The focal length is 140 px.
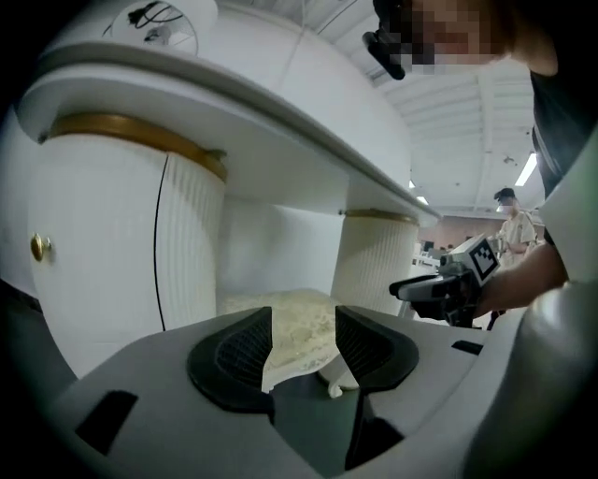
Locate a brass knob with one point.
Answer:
[39,245]

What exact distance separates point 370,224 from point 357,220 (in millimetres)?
49

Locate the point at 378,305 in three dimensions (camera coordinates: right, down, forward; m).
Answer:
(0.248, 0.207, 0.391)

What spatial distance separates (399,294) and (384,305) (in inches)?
10.23

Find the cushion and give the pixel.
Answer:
[301, 317]

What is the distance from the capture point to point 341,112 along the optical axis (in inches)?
33.07

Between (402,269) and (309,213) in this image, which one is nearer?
(402,269)

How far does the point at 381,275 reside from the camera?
1.276 ft

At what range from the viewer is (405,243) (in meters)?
0.377

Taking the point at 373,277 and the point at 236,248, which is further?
the point at 236,248

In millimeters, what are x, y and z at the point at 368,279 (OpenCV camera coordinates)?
(211, 121, 405)

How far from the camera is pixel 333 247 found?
3.034ft

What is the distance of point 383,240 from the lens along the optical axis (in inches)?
15.21

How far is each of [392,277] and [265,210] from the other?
578mm

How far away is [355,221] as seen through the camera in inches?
17.59

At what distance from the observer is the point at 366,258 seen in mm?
412

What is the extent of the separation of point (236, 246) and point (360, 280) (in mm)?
520

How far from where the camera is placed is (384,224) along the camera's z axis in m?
0.383
